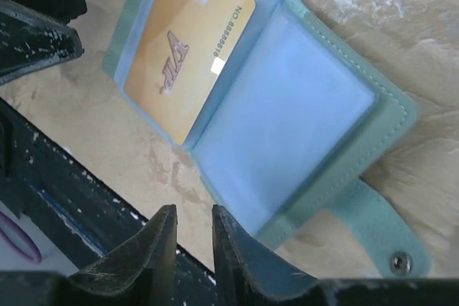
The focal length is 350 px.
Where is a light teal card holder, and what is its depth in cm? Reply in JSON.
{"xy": [271, 205], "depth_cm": 16.3}
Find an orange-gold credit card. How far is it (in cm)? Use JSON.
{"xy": [199, 16], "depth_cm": 16.7}
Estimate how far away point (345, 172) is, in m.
0.14
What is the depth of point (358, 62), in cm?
12.6
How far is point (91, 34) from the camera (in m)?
0.24
